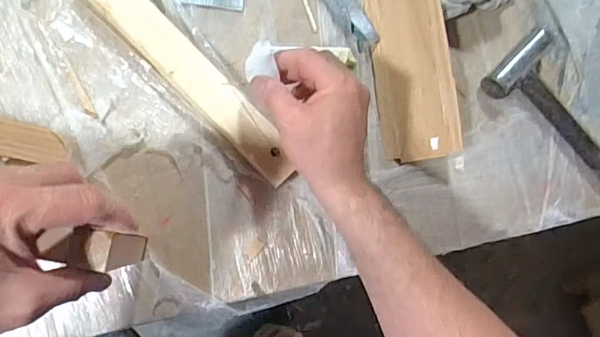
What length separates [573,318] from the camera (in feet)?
4.520

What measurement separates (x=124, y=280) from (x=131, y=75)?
209mm

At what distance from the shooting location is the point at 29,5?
18.54 inches

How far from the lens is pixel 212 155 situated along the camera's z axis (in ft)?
1.580

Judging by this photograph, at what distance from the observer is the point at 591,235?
1362 millimetres

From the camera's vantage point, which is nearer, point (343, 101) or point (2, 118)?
point (343, 101)

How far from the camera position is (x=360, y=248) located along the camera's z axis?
386mm

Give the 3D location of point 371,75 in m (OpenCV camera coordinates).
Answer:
(0.077, -0.102, 0.538)

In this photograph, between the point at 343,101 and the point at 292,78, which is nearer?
the point at 343,101

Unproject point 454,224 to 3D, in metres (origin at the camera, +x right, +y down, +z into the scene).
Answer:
(0.166, 0.062, 0.531)

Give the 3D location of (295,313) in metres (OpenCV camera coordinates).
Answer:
(-0.015, 0.384, 1.244)

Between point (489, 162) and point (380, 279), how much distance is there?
241mm

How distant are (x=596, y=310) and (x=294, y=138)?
1299 mm

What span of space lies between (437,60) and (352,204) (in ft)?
0.719

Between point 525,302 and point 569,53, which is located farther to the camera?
point 525,302

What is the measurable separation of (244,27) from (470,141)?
0.278 metres

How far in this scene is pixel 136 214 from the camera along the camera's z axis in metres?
0.466

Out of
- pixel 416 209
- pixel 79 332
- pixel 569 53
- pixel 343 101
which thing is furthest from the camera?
pixel 569 53

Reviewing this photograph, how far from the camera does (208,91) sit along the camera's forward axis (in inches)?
18.56

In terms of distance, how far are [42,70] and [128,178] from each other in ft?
0.455

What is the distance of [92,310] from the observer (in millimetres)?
441

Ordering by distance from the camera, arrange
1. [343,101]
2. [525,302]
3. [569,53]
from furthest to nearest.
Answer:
1. [525,302]
2. [569,53]
3. [343,101]

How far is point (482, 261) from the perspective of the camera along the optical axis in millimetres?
1464
